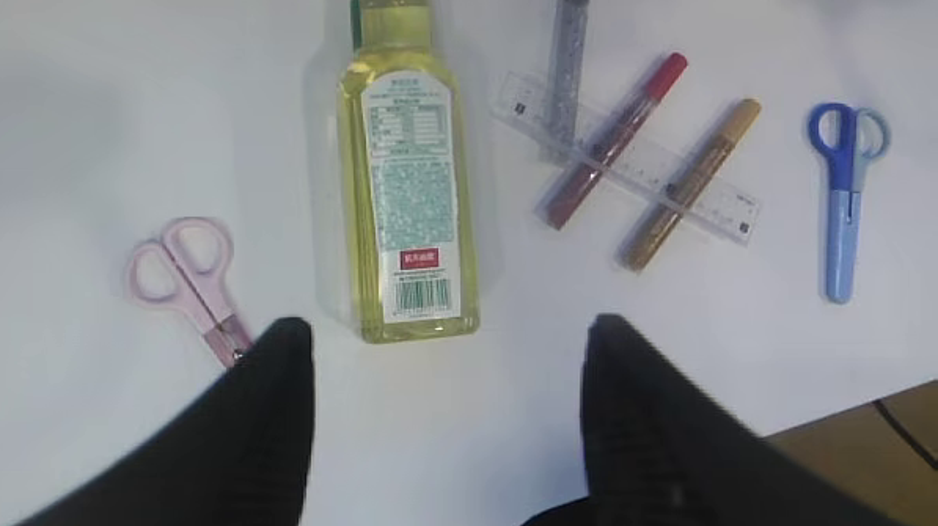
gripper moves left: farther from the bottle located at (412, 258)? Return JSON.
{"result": false}
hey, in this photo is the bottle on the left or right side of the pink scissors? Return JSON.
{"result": "right"}
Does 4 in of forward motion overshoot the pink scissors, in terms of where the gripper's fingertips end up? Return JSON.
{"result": false}
